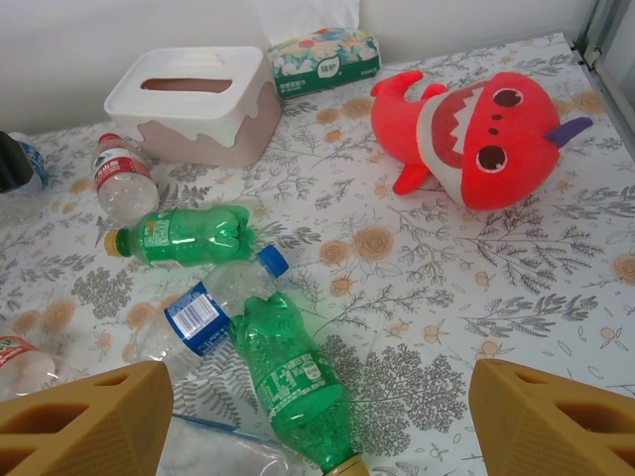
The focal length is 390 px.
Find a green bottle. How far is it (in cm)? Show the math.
Position in the image: (303, 397)
Edges: (264, 409), (334, 374)
Size in pixels = √((334 − 264)² + (409 − 374)²) = 78 px
Actual size ≈ 5.7 cm
Distance from the camera = focal length × actual size / size in pixels = 390 × 5.7 / 78 = 28.5 cm
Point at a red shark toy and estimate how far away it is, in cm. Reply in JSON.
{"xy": [490, 136], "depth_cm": 32.3}
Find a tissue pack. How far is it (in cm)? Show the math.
Position in the image: (333, 57)
Edges: (273, 71), (377, 45)
Size in pixels = √((377 − 273)² + (71 − 45)²) = 107 px
Actual size ≈ 13.6 cm
Distance from the camera = focal length × actual size / size in pixels = 390 × 13.6 / 107 = 49.6 cm
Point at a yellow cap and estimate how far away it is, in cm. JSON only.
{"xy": [111, 237], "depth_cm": 41.7}
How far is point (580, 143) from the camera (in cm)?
40.1
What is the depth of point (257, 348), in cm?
30.6
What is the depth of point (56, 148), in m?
0.608
